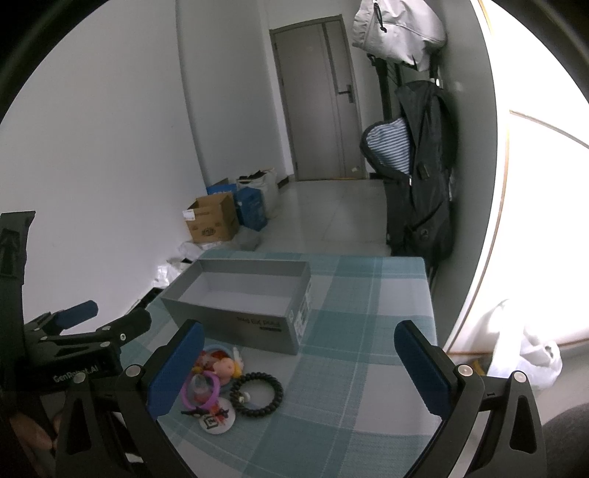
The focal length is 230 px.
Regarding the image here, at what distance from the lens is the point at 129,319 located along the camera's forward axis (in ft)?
0.411

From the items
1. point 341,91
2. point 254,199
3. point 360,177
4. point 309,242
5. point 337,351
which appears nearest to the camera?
point 337,351

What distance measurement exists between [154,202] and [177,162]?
0.282 m

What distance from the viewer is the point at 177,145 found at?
3.560ft

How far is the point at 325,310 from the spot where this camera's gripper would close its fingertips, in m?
0.166

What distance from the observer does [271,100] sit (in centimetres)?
205.7

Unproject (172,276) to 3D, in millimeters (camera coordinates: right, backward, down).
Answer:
(-663, -1035, 110)

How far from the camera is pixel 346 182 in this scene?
2.354m

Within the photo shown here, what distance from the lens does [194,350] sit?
0.288 ft

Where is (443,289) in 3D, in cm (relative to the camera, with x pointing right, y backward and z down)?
(38.2, -52.1, 9.3)

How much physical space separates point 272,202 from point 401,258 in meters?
1.435

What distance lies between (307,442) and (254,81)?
8.085 feet

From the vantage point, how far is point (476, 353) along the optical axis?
419mm

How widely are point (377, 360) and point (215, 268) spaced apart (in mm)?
258

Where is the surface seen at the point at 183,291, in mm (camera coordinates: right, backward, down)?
(-172, -299, 53)

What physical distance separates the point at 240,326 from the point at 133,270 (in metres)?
1.038

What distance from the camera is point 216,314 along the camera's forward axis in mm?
230

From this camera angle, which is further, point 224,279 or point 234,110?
point 234,110

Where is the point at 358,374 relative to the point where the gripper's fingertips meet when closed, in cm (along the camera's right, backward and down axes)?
(5.7, -7.1, 8.2)

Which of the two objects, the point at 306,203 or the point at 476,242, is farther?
the point at 306,203

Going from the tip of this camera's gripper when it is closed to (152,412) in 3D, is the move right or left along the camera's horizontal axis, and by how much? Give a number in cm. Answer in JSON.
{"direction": "left", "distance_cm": 5.0}

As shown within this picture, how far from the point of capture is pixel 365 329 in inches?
9.82

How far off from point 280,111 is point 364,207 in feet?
5.013

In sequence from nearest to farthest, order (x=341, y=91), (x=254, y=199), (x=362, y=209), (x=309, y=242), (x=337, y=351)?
1. (x=337, y=351)
2. (x=309, y=242)
3. (x=254, y=199)
4. (x=362, y=209)
5. (x=341, y=91)

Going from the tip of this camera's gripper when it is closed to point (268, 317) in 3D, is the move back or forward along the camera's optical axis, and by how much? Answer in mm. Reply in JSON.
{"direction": "forward", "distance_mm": 79}

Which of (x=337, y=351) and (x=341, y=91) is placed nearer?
(x=337, y=351)

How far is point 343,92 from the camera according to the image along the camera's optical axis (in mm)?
1902
